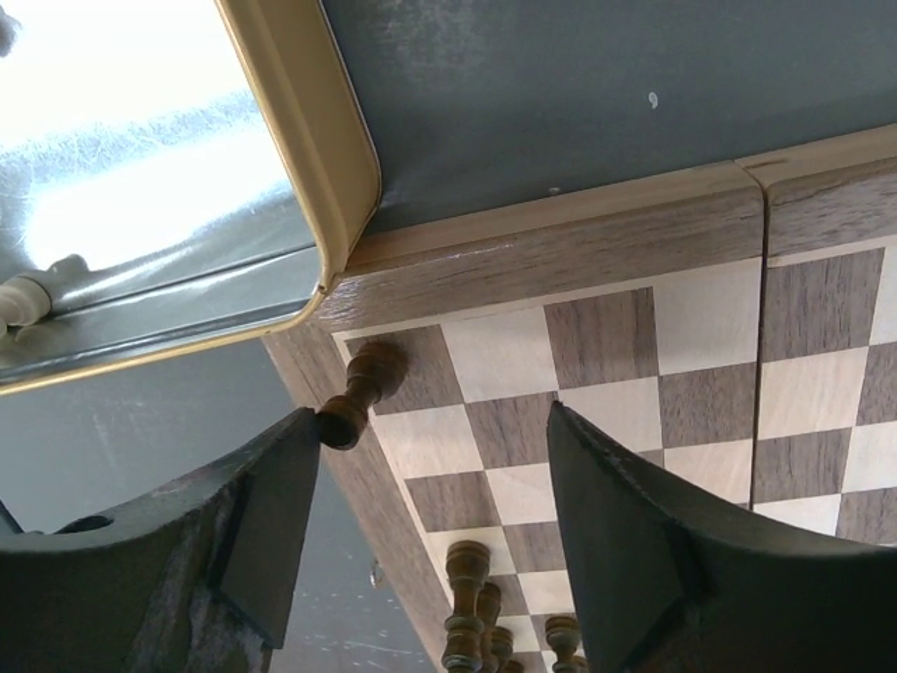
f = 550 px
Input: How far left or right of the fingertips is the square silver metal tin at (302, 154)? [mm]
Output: Maybe 25 mm to the left.
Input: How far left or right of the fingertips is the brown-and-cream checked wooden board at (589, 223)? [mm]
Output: Maybe 40 mm to the right.
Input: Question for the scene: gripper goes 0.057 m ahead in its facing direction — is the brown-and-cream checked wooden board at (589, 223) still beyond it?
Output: No
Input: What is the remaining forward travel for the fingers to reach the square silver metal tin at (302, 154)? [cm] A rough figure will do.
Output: 2 cm more.
